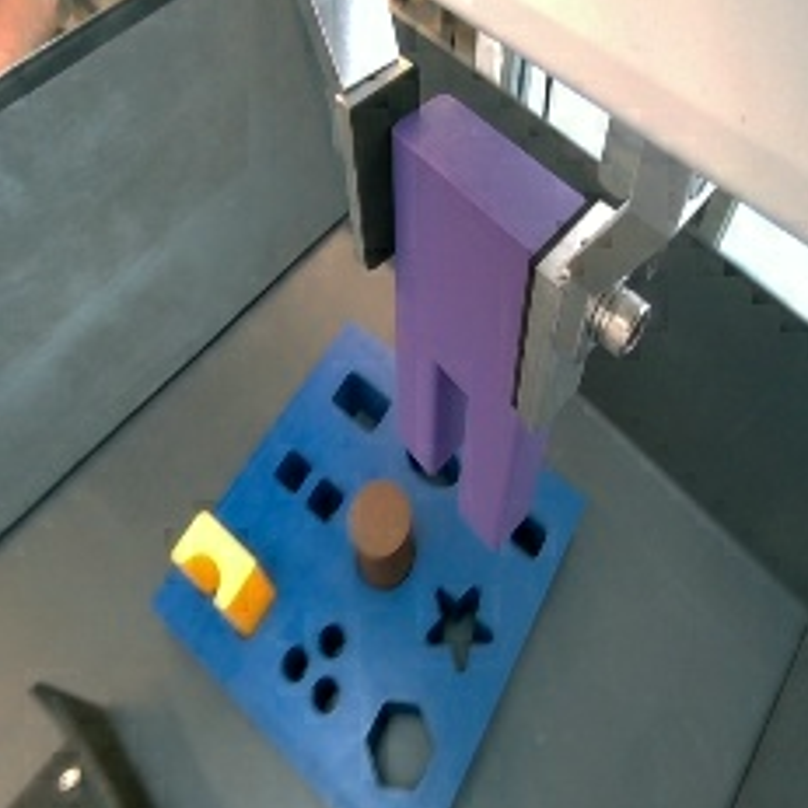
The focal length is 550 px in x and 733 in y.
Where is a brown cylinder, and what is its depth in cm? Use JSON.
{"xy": [379, 519], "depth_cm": 35.3}
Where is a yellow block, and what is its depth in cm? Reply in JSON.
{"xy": [208, 554], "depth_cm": 34.8}
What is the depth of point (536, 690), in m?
0.41
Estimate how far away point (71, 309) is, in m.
0.47
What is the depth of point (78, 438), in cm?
47.5
